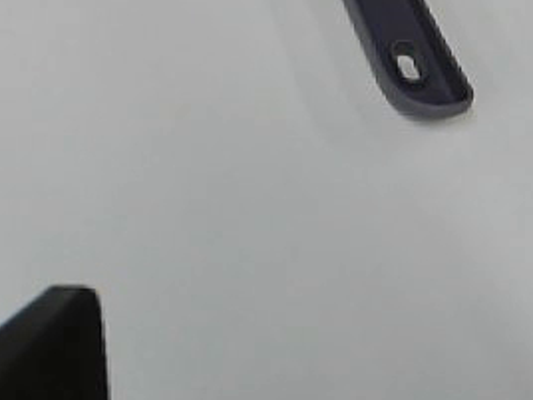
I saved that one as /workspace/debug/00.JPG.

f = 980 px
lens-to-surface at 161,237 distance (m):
0.367
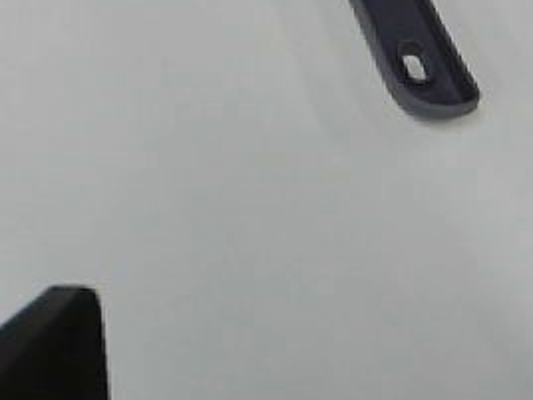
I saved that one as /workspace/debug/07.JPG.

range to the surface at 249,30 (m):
0.394
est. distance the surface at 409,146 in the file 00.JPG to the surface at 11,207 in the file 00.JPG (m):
0.148
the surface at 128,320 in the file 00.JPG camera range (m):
0.357
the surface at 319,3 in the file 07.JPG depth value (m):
0.395
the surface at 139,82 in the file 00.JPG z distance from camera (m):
0.389
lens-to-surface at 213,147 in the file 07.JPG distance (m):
0.377
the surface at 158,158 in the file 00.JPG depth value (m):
0.378
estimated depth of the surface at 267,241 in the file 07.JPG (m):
0.362
